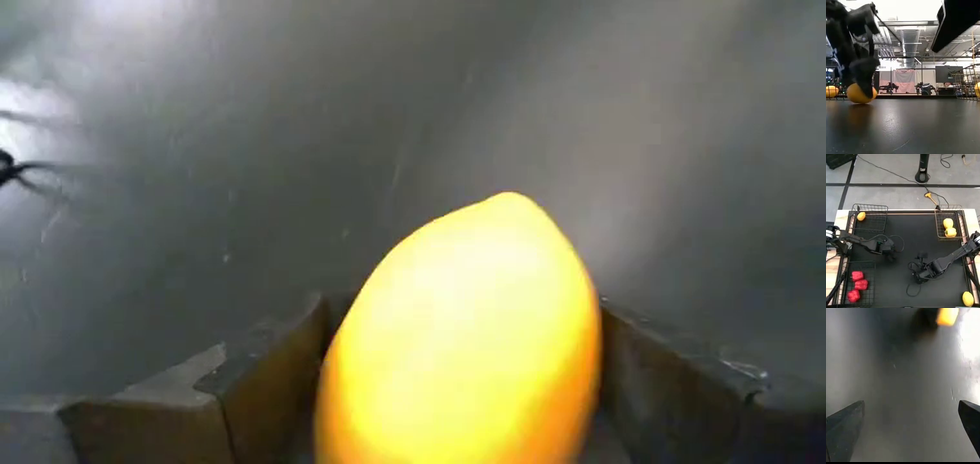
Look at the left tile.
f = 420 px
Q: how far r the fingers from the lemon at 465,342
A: About 1.0 inches
